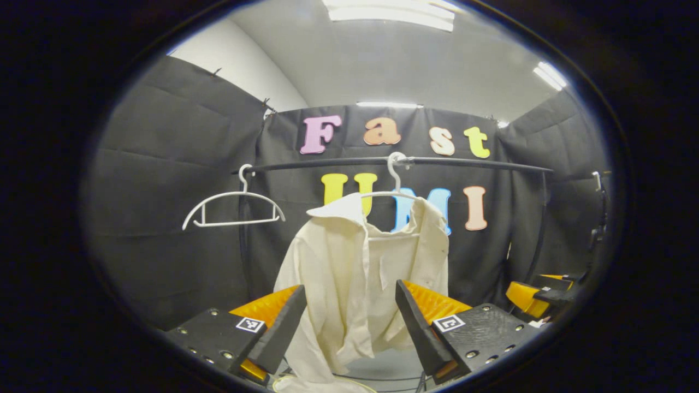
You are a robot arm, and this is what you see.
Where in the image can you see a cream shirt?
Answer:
(x=360, y=278)
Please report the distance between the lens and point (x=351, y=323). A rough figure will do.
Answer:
In this image, the depth of point (x=351, y=323) is roughly 28 cm.
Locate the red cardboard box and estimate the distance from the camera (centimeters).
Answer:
This photo doesn't show any red cardboard box.
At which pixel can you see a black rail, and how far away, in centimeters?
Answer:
(x=464, y=162), 34 cm
